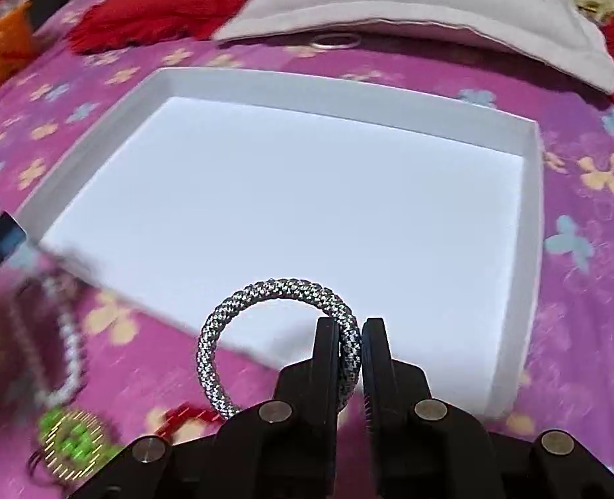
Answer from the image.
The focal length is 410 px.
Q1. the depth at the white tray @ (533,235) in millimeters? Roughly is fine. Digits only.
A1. 197

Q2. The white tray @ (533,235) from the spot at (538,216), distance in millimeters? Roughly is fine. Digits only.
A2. 11

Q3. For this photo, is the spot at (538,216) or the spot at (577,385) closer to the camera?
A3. spot at (577,385)

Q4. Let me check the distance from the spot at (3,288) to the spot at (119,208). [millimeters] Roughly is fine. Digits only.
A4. 118

